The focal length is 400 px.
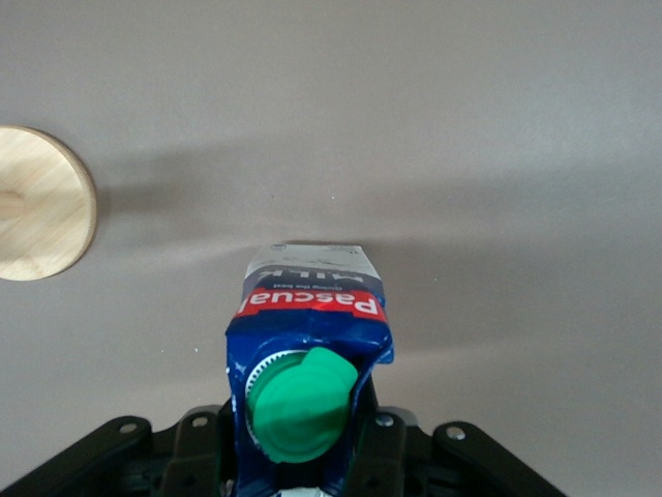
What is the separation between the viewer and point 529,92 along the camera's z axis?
314 millimetres

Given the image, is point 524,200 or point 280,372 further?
point 524,200

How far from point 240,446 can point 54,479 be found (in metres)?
0.05

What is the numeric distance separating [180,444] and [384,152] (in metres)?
0.27

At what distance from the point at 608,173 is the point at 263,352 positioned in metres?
0.33

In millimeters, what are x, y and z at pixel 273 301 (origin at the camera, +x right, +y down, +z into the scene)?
(-21, 17, 138)

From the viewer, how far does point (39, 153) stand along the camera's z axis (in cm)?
30.8

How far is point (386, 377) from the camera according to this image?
0.34m

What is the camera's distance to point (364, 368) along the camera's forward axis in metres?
0.12

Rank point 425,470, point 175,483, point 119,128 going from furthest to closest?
point 119,128 > point 425,470 > point 175,483

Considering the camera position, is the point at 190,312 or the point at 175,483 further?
the point at 190,312

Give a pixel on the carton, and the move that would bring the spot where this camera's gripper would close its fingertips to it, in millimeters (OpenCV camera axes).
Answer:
(310, 301), offset (2, -45, -25)

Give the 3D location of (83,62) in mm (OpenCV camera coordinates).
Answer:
(-196, -149, 311)

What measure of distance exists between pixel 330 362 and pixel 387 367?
0.24 meters

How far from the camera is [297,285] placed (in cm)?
15.5

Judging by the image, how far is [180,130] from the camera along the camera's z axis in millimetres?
318

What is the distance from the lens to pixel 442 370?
13.54 inches

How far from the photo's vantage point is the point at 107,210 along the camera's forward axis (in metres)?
0.33
